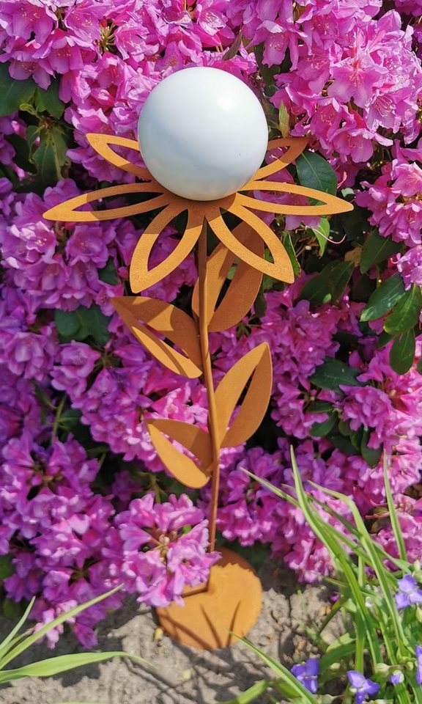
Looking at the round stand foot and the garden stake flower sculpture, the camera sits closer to the garden stake flower sculpture.
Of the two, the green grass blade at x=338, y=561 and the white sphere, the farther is the green grass blade.
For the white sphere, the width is 0.11 metres.
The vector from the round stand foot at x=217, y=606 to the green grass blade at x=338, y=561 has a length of 0.23 metres.
